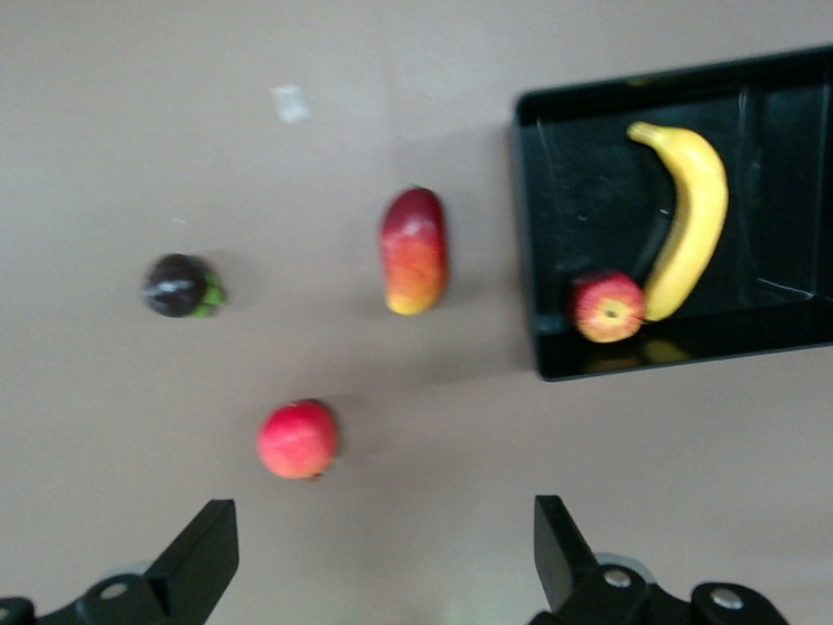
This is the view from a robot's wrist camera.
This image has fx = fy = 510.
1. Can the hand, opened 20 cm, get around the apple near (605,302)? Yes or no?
yes
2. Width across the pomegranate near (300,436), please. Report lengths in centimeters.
Maybe 7.8 cm.
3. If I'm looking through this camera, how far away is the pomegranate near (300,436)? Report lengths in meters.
Maybe 0.502 m.
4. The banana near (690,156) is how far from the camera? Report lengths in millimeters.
The banana near (690,156) sits about 455 mm away.
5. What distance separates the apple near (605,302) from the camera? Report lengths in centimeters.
The camera is 46.3 cm from the apple near (605,302).
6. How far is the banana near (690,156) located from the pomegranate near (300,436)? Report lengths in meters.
Close to 0.454 m.
